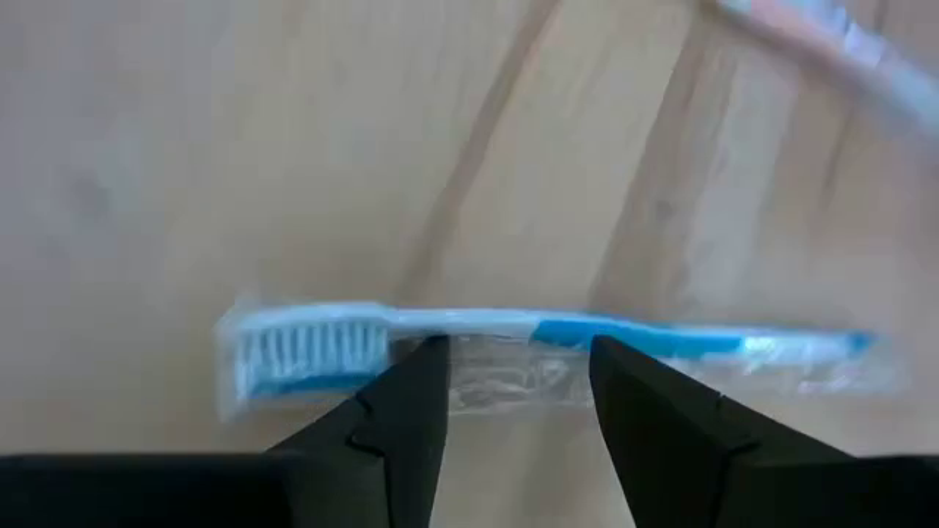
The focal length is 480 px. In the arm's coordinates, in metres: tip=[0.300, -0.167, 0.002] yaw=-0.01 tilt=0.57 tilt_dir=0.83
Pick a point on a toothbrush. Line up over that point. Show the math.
Toothbrush: pixel (301, 349)
Going straight down, the gripper lands at: (505, 349)
Error right in the image ≈ -0.047 m
Error up in the image ≈ 0.002 m
Image right, in the arm's axes = (cos(yaw), sin(yaw)) = (cos(-0.01), sin(-0.01)) = (1.000, -0.010)
Image up, in the arm's axes = (-sin(yaw), cos(yaw)) = (0.010, 1.000)
Move = error right * image right + error up * image up = -0.047 * (1.000, -0.010) + 0.002 * (0.010, 1.000) = (-0.047, 0.002) m
New position = tip + move = (0.300, -0.167) + (-0.047, 0.002) = (0.253, -0.165) m
Length of the move = sqrt((-0.047)^2 + 0.002^2) = 0.047 m
Lined up already (within 0.02 m)? 0.047 >= 0.02, so no
